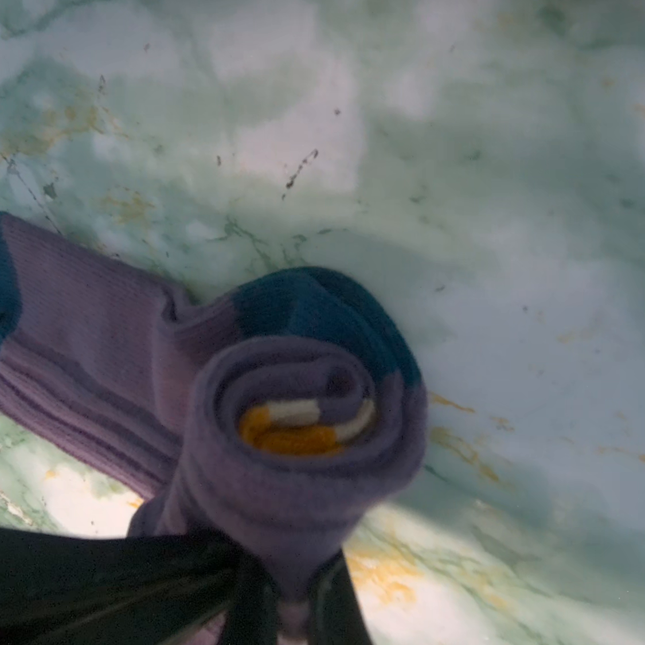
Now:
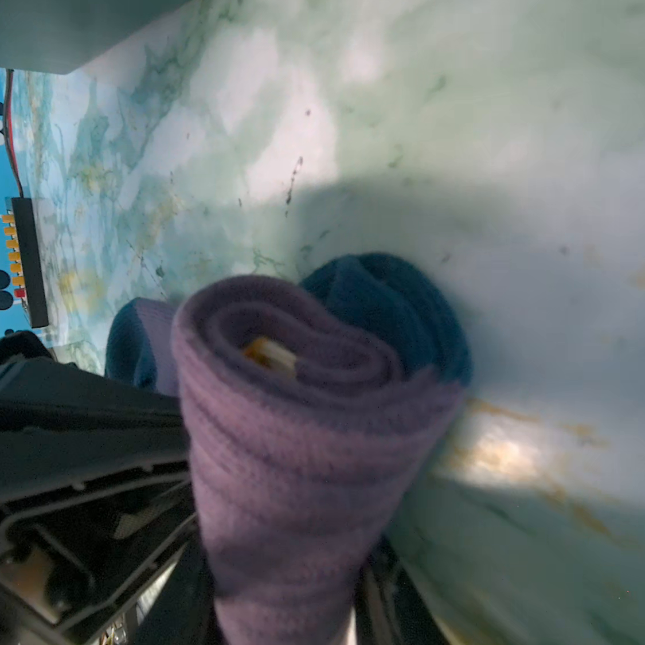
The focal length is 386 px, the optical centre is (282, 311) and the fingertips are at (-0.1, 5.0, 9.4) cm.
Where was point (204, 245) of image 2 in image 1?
[145, 186]
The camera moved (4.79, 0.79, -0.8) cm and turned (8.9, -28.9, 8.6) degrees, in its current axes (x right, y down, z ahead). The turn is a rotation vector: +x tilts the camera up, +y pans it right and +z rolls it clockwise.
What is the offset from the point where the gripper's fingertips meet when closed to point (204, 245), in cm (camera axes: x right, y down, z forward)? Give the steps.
Match in image 1: (145, 186)
Lens distortion: small
With the camera's turn undone = (145, 186) rotated by (-8.9, 28.9, -8.6) degrees = (335, 261)
Parallax in x = 335 - 204 = 131 px
Pixels from centre = 335 - 282 = 53 px
Depth = (focal length * move right - pixels from centre * move ahead) / parallax = (386 * 4.79 - 53 * (-0.8)) / 131 = (1848.94 - (-42.4)) / 131 = 1891.34 / 131 = 14.4 cm
Right of the camera ~ -2.9 cm
Down from the camera ~ -2.3 cm
From the fingertips = (right, down, depth) - fingertips = (-2.9, -2.3, 14.4) - (-0.1, 5.0, 9.4) = (-2.8, -7.3, 5.0) cm
Between the fingers? no
